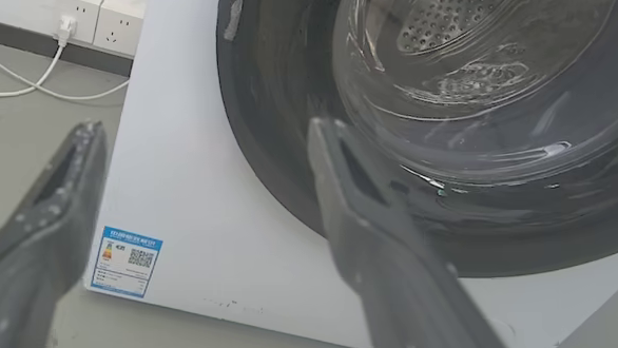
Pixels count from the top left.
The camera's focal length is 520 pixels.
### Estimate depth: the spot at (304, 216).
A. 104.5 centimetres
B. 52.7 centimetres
B. 52.7 centimetres

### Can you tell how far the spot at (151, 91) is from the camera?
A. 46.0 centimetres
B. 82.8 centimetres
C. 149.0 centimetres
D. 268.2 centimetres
A. 46.0 centimetres

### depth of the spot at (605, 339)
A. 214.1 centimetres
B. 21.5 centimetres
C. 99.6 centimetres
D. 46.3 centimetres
C. 99.6 centimetres

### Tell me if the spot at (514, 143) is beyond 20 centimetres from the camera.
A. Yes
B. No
A. Yes

